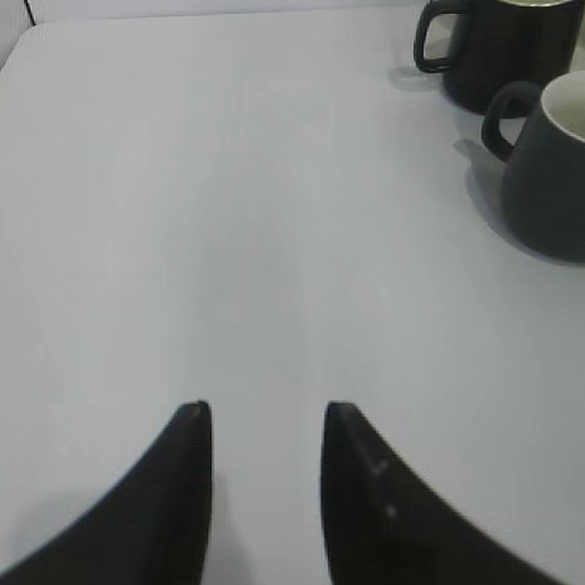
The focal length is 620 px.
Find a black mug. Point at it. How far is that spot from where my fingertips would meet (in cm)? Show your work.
Where the fingertips would meet: at (263, 464), depth ~ 12.0 cm
Black mug: at (579, 173), depth ~ 32.3 cm
Ahead = object depth - fingertip depth = 32.3 - 12.0 = 20.3 cm
Right of the fingertips ~ 16.7 cm
Down from the fingertips ~ -9.1 cm
Total distance = sqrt(ahead**2 + right**2 + down**2) = sqrt(20.3**2 + 16.7**2 + (-9.1)**2) = 27.8 cm
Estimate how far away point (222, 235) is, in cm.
40.0
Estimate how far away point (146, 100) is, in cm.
51.0
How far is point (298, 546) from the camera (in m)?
0.27
